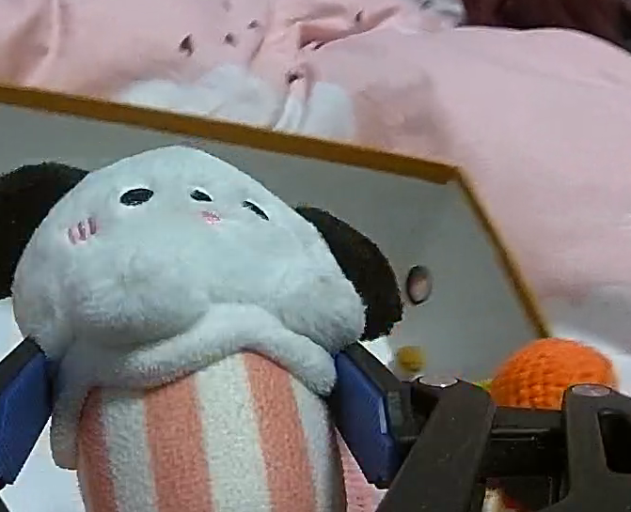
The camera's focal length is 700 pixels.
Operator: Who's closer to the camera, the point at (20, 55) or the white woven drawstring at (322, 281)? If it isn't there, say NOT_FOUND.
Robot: NOT_FOUND
Operator: Where in the image do you see a white plush dog, and how far from the camera (in inches)? If it isn't there, say NOT_FOUND.
Robot: (182, 298), 5.0 inches
